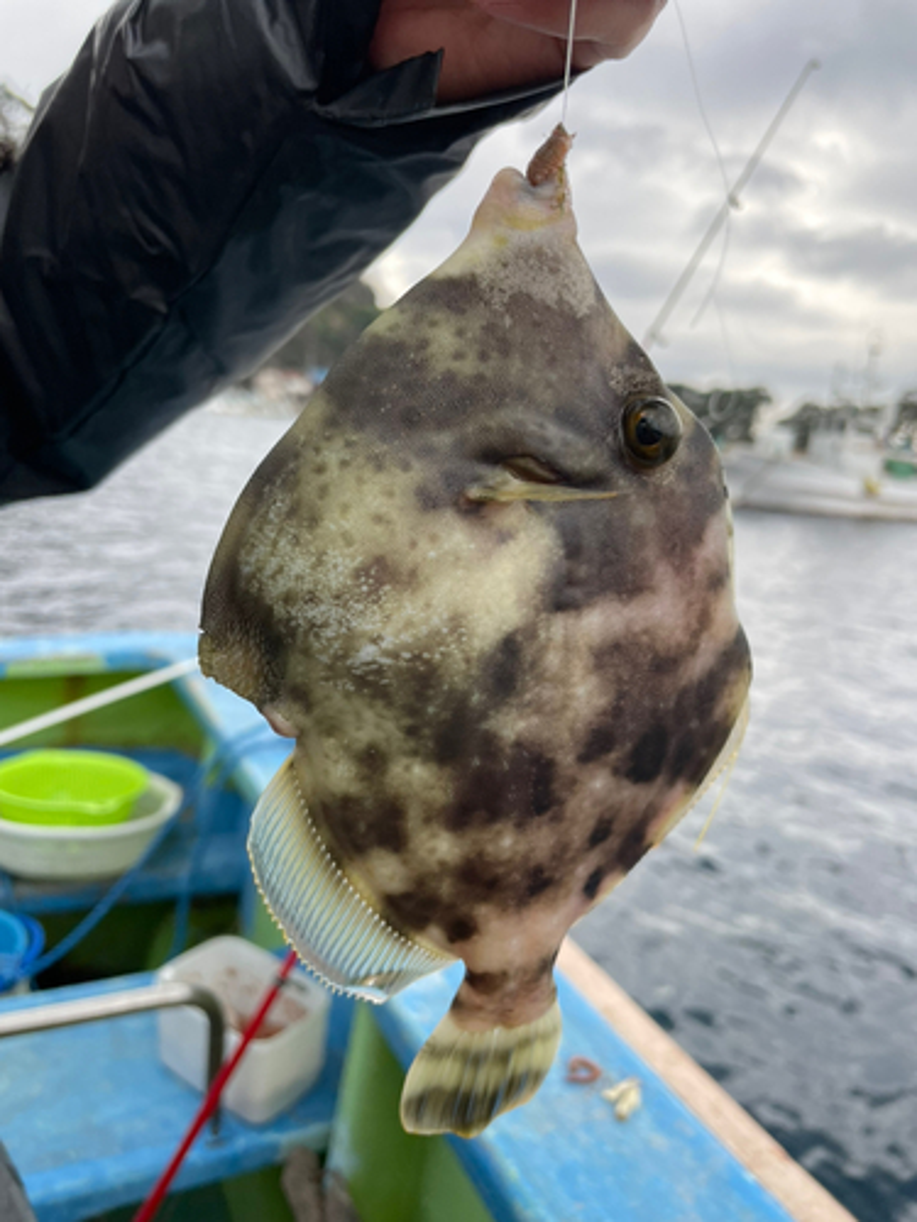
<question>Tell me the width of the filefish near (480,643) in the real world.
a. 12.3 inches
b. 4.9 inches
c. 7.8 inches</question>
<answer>b. 4.9 inches</answer>
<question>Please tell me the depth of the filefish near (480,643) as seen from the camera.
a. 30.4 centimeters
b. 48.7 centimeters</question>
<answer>a. 30.4 centimeters</answer>
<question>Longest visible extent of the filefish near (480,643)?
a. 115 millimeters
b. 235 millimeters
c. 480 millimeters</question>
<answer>b. 235 millimeters</answer>
